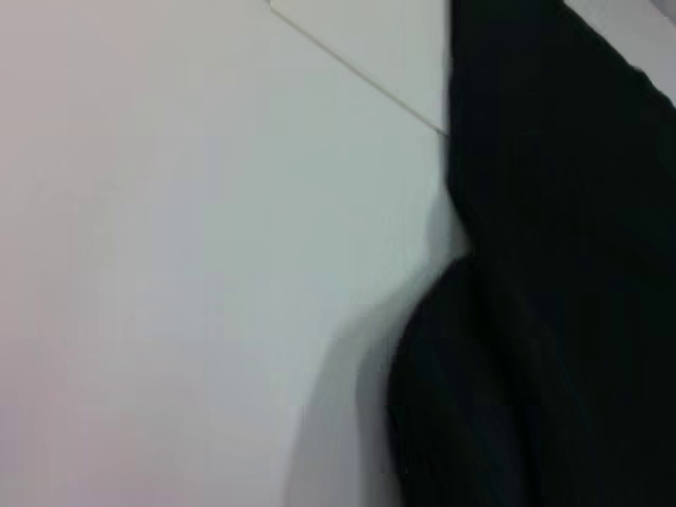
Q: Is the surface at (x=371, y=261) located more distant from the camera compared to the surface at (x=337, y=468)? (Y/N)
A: Y.
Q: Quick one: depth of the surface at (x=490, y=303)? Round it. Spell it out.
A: Twenty-nine centimetres.
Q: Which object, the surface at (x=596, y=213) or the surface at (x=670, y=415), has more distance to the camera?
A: The surface at (x=596, y=213).
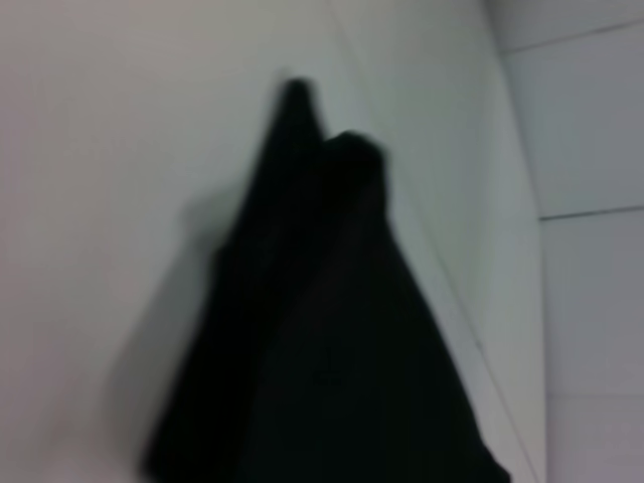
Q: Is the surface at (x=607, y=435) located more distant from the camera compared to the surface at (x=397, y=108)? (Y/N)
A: Y.
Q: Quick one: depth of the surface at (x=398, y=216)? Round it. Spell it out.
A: Forty-eight centimetres.
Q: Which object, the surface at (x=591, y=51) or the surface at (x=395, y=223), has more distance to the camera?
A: The surface at (x=591, y=51).
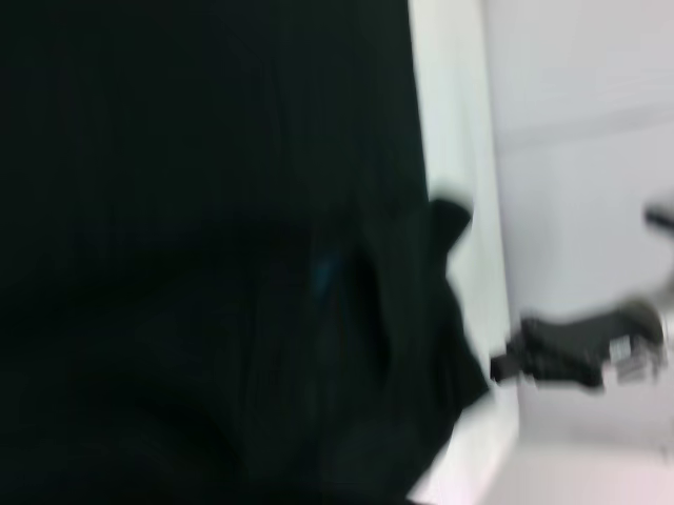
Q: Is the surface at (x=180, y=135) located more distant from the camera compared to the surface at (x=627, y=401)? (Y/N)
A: N.
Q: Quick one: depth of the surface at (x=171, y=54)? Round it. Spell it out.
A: Twenty-seven centimetres.
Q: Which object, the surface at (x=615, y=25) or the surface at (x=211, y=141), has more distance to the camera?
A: The surface at (x=615, y=25).
